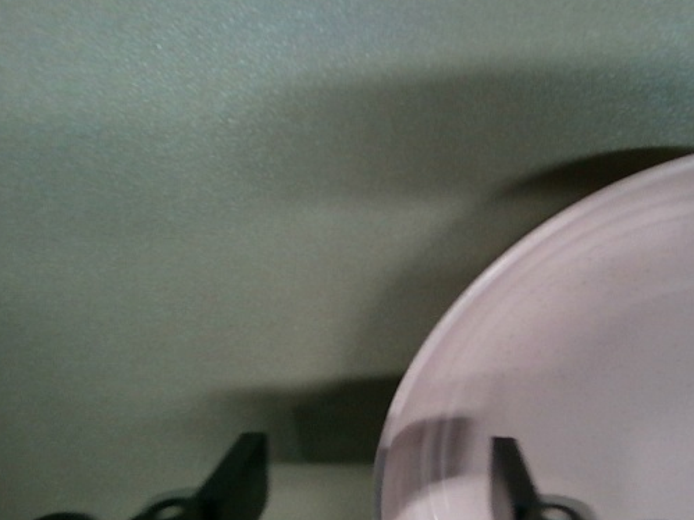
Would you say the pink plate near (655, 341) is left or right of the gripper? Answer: right
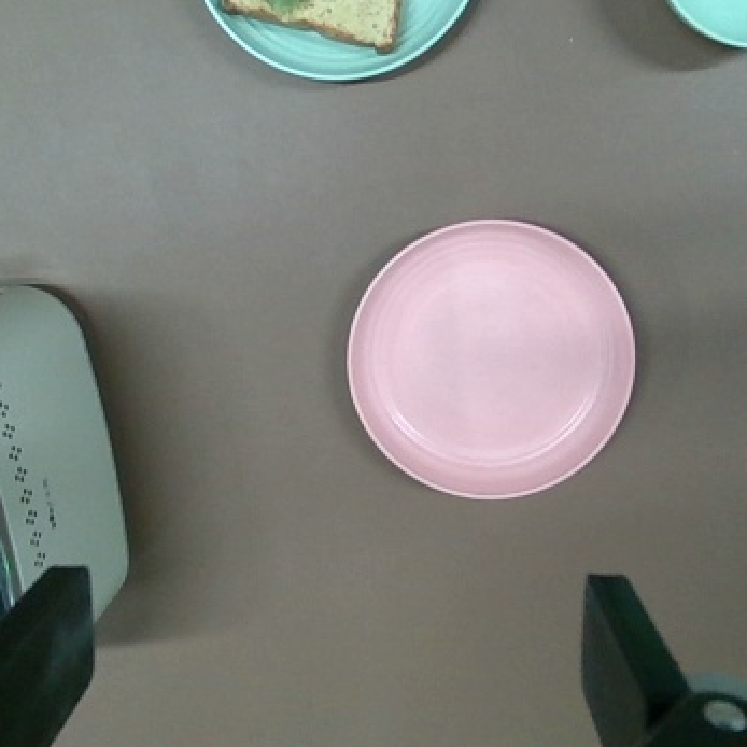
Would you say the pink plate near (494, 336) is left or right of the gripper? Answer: right
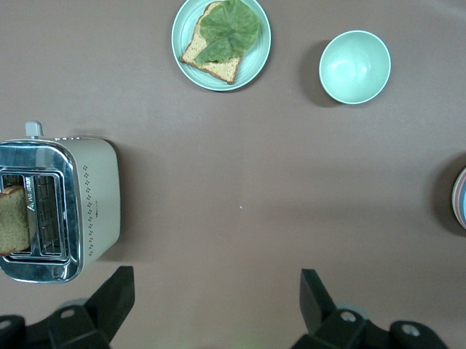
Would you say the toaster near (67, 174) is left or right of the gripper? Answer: left
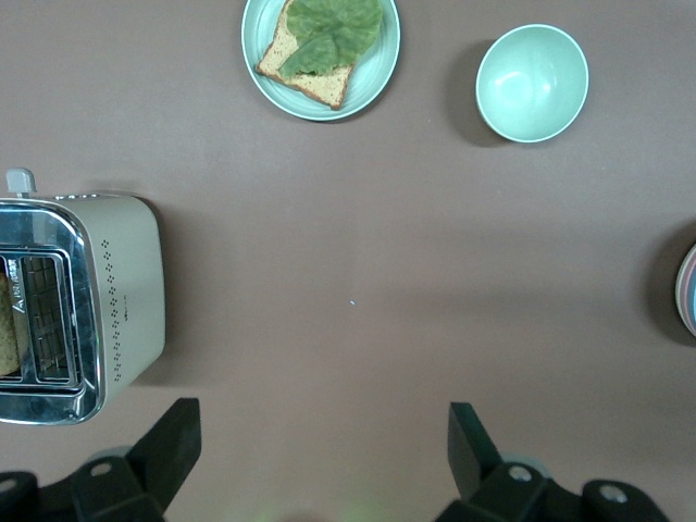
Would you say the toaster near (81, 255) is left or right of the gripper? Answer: left
